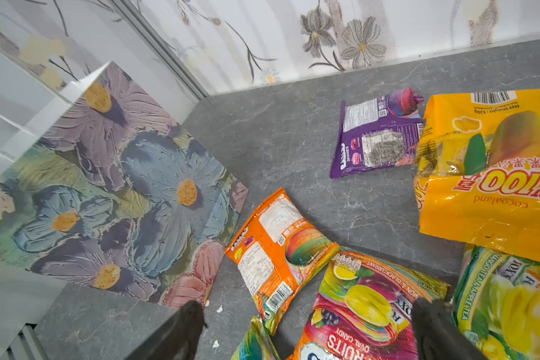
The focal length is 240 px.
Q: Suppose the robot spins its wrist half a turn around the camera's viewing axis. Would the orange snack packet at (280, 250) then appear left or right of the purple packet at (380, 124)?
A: Right.
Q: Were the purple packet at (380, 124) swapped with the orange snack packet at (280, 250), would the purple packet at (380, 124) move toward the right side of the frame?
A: No.
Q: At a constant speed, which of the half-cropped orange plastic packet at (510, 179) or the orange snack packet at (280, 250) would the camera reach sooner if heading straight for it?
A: The half-cropped orange plastic packet.
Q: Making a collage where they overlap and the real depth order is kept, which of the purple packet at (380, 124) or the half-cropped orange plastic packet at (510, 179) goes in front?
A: The half-cropped orange plastic packet.
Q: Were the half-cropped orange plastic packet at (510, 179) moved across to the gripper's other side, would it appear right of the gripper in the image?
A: No.
